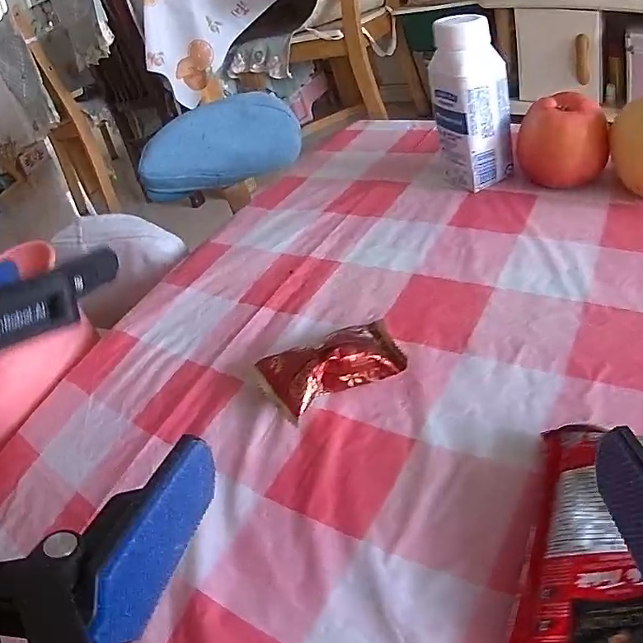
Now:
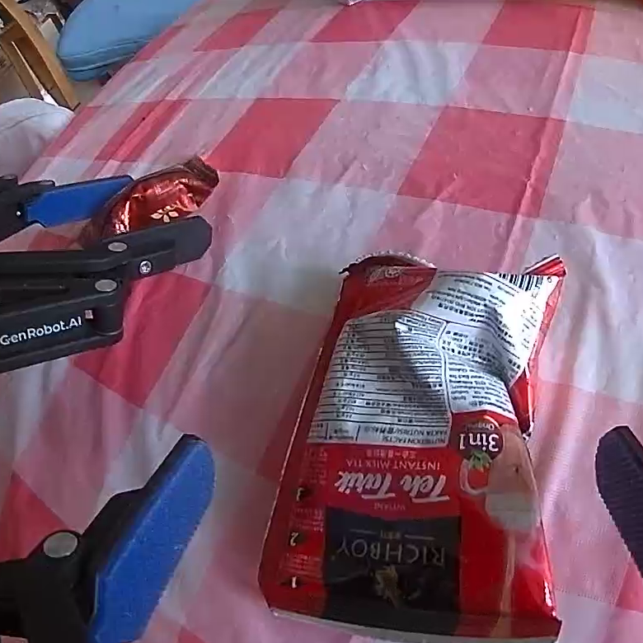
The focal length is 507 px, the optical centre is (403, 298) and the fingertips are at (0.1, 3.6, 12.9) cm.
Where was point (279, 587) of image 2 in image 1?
out of view
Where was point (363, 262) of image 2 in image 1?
[562, 429]
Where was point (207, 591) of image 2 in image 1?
out of view
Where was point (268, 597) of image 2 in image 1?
out of view
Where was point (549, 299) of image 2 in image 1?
out of view
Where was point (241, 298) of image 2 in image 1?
[449, 452]
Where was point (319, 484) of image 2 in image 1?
[563, 584]
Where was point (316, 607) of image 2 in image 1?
out of view
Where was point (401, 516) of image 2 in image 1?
[629, 596]
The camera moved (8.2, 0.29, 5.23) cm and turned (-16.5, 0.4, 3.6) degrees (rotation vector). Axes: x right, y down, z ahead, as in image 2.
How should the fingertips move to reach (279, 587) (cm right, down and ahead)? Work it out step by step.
In image 1: out of view, so can't triangulate
Estimated depth ~ 11.4 cm
Right of the camera ~ -3.2 cm
Down from the camera ~ 7.6 cm
Offset = (right, down, depth) - fingertips = (-3.2, 7.6, 11.4) - (0.1, 3.6, 12.9) = (-3.3, 4.0, -1.5) cm
Between the fingers? no
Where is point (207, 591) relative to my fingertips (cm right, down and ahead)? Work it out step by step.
In image 1: out of view, so can't triangulate
Estimated depth ~ 12.6 cm
Right of the camera ~ -5.9 cm
Down from the camera ~ 8.9 cm
Offset = (right, down, depth) - fingertips = (-5.9, 8.9, 12.6) - (0.1, 3.6, 12.9) = (-6.0, 5.3, -0.3) cm
Between the fingers? no
